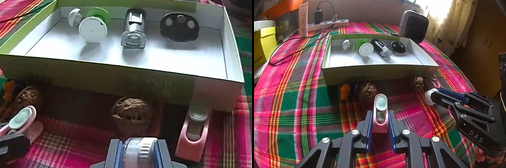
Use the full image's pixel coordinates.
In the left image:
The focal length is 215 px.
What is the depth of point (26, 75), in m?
0.201
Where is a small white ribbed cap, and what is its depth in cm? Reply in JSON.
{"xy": [139, 157], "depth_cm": 10.8}
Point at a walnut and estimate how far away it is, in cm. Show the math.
Position in the image: (132, 114)
Opposite edges: (112, 119), (153, 114)
Apparent size = sqrt((153 - 112)^2 + (119 - 114)^2) = 41 px
True size: about 3.0 cm
Depth = focal length * true size / apparent size = 215 * 3.0 / 41 = 15.7 cm
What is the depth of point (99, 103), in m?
0.187
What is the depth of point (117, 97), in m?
0.190
